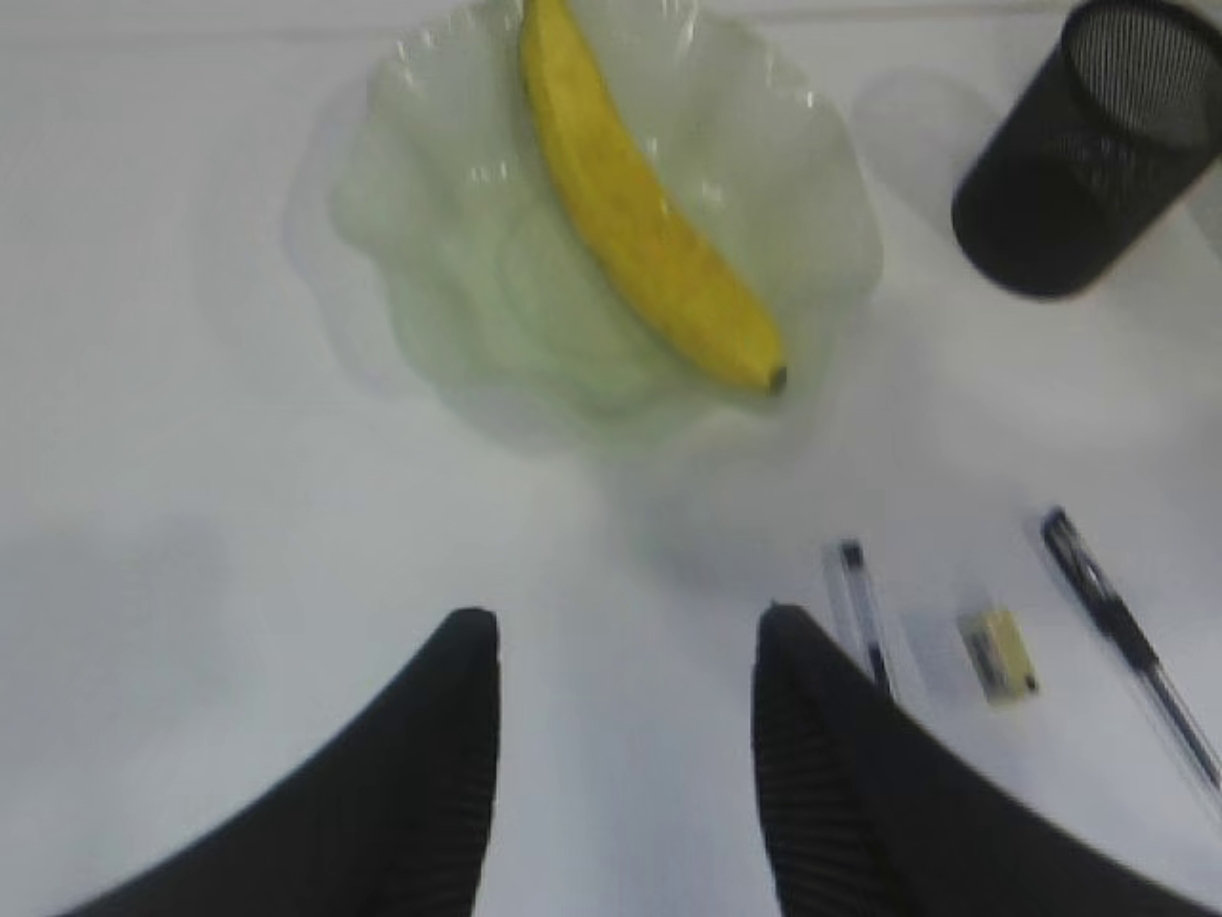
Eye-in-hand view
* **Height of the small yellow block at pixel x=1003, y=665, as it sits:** 22 millimetres
